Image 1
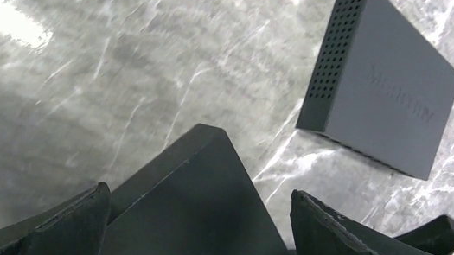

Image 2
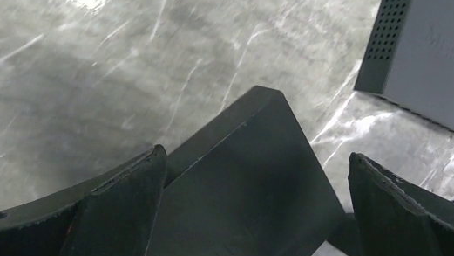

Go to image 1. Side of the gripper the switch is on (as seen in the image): right
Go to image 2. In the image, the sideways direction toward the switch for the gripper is right.
